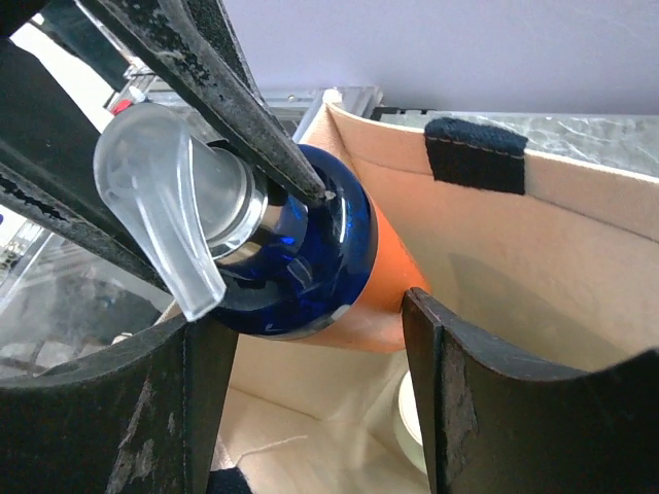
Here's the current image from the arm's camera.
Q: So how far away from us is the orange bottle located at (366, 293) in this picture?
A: 110 mm.
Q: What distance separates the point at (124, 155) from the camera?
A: 69 mm.
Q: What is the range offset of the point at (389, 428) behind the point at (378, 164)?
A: 152 mm.
